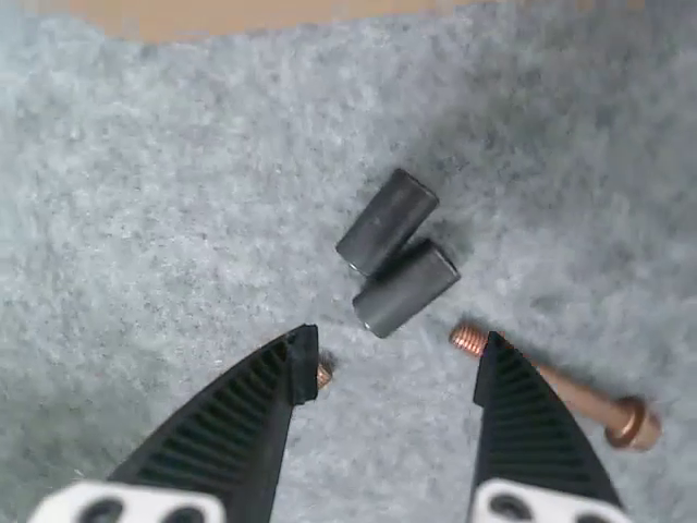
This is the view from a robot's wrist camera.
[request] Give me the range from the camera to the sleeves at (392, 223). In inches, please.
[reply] The camera is 6 inches from the sleeves at (392, 223).
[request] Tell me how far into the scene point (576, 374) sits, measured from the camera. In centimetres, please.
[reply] It's about 18 centimetres away.
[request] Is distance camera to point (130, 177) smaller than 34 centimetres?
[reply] yep
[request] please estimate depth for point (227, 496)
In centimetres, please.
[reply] About 8 centimetres.
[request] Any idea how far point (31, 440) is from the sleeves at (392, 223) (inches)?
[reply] Just about 7 inches.
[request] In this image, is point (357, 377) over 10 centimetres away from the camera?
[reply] yep
